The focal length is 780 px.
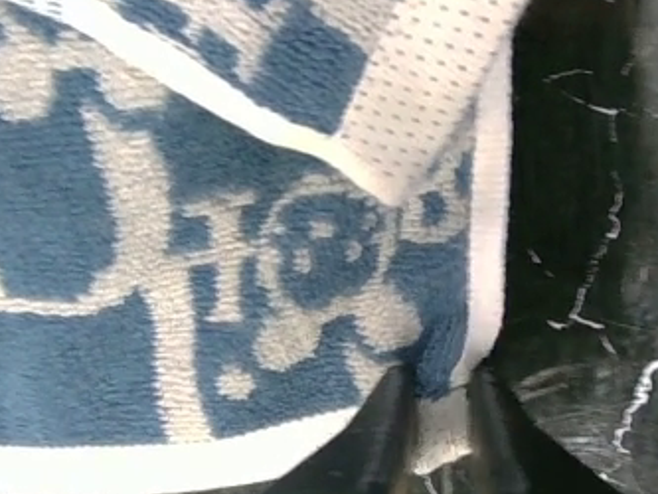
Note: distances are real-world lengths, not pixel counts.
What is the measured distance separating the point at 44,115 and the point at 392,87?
6.3 centimetres

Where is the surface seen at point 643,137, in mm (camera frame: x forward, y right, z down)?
(124, 52, -18)

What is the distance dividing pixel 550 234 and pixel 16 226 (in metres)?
0.095

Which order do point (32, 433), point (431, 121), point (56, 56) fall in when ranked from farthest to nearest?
point (32, 433)
point (56, 56)
point (431, 121)

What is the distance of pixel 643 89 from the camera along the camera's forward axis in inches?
4.78

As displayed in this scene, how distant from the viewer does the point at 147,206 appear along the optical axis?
0.461 feet

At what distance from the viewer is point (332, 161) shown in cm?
11.7

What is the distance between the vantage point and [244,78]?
11.4cm

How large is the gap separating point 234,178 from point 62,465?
0.075 metres

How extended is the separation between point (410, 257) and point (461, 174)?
18 millimetres

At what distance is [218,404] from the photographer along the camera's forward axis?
15.3 cm

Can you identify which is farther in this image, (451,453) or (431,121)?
(451,453)

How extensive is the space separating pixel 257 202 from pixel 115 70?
0.030m

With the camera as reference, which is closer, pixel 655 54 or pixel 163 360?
pixel 655 54

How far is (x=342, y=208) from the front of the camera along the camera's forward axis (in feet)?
0.442

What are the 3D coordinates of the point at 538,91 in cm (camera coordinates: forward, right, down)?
(12.5, 3.5, -2.6)

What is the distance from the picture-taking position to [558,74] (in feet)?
0.406

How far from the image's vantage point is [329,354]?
0.146 meters

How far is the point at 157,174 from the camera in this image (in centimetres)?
13.8

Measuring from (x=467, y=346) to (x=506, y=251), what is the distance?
19 millimetres

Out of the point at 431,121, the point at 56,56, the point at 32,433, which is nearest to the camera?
the point at 431,121

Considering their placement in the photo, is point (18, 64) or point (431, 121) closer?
point (431, 121)

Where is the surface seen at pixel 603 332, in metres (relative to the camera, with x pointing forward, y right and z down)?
(0.138, 0.051, 0.016)
